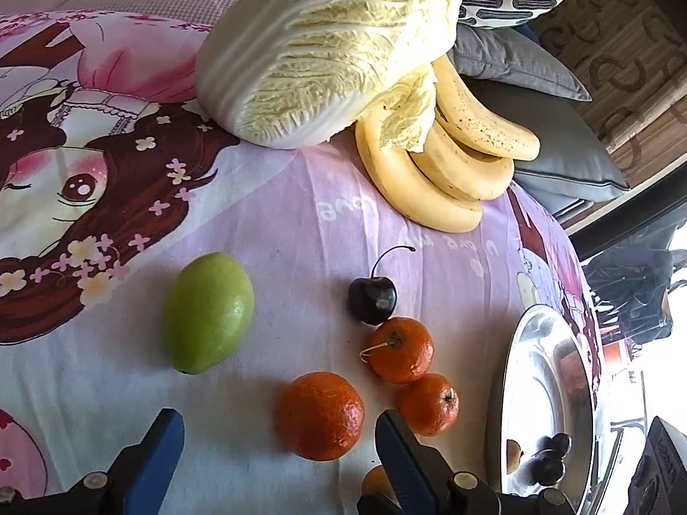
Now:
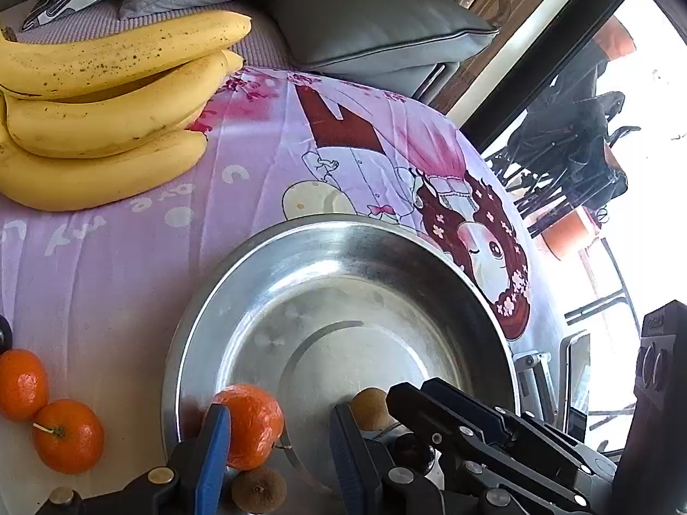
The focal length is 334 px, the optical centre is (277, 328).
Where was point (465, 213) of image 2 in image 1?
[579, 325]
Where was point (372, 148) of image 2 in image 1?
[543, 259]
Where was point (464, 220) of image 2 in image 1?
[579, 331]
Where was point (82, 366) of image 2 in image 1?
hidden
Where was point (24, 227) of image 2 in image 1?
[375, 206]
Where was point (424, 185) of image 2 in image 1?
[564, 297]
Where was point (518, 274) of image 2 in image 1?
[596, 379]
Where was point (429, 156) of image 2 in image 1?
[567, 276]
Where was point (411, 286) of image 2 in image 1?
[560, 366]
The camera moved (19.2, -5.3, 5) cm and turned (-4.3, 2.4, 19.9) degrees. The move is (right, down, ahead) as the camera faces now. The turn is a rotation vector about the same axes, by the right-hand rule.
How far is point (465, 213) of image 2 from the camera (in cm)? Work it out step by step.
Match in image 1: (579, 325)
Lens distortion: too large to triangulate
Depth by eye: about 28.6 cm
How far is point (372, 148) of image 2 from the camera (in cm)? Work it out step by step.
Match in image 1: (543, 259)
Lens distortion: too large to triangulate
Depth by eye: about 28.5 cm
